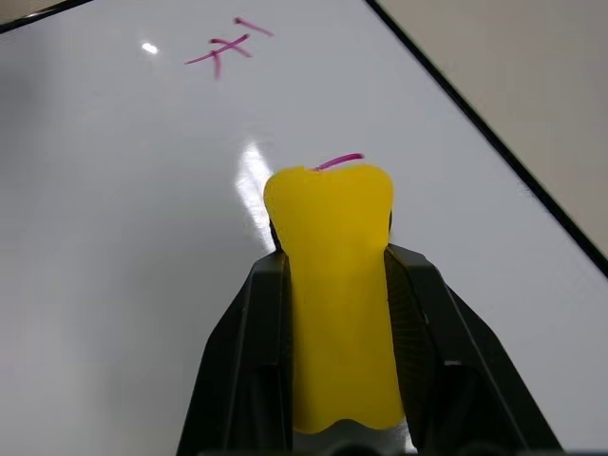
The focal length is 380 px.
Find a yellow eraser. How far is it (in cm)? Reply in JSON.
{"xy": [334, 286], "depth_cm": 9.0}
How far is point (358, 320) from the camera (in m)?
0.088
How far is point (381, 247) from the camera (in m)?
0.095
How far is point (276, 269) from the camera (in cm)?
8.3
